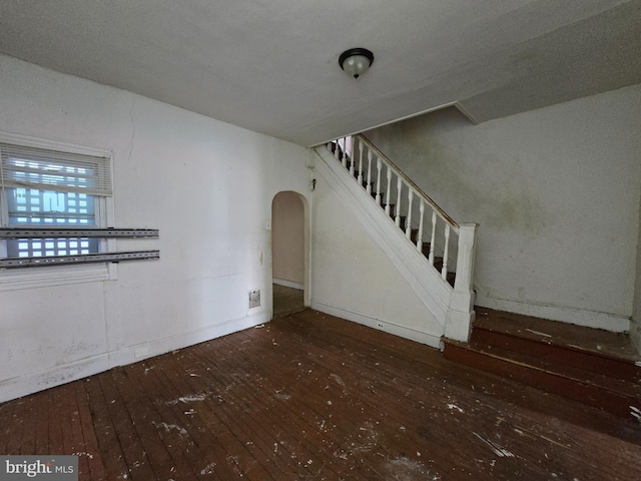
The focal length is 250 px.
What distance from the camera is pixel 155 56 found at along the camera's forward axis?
6.53ft

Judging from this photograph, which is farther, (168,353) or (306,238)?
(306,238)

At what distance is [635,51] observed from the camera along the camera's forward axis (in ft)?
6.62

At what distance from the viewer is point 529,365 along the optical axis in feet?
8.07

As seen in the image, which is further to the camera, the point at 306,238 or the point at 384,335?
the point at 306,238

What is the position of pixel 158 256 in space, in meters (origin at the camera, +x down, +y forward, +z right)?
(0.18, 2.84, -1.84)

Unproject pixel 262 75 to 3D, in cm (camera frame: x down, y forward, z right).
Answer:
(-146, 222, -51)

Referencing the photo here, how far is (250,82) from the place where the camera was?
2334mm

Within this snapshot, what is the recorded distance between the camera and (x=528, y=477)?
1.51 metres

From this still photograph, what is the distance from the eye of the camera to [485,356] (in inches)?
106

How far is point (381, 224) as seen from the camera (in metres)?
3.66

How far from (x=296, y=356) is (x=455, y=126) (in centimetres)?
397

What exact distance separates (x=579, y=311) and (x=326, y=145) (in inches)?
162

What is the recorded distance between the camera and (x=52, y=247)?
2.29 m

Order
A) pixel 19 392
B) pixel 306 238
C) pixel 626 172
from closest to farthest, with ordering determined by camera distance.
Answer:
1. pixel 19 392
2. pixel 626 172
3. pixel 306 238

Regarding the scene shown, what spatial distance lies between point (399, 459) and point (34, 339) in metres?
3.12

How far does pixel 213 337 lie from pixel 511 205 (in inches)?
173

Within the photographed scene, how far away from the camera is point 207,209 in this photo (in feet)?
10.6

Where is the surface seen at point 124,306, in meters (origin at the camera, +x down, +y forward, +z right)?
(0.69, 2.63, -2.07)

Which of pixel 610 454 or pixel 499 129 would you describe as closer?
pixel 610 454

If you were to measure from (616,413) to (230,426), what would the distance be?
3.11m

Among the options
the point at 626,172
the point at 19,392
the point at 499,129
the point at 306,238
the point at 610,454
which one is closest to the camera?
the point at 610,454

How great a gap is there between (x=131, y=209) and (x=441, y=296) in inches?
145
